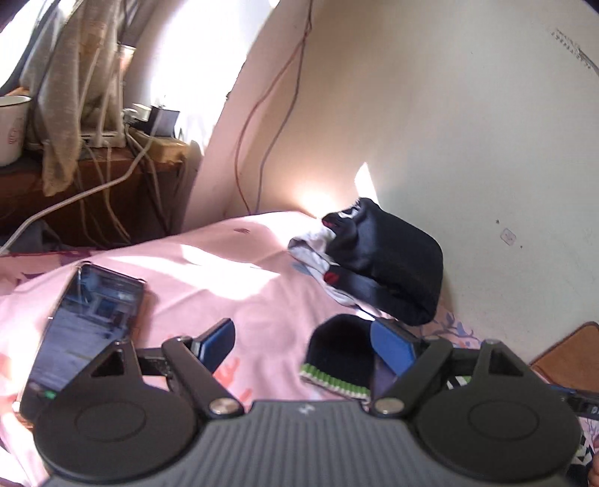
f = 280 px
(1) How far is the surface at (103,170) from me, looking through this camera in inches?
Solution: 12.3
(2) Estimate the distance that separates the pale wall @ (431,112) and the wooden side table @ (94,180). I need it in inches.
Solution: 22.7
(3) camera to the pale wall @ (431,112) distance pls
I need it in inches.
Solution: 17.0
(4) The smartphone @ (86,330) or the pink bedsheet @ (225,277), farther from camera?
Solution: pink bedsheet
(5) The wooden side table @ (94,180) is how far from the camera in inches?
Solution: 11.9
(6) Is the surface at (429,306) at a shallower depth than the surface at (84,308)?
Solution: No
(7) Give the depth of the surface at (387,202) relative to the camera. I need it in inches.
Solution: 20.3
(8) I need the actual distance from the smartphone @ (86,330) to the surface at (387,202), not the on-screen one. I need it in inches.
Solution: 20.0
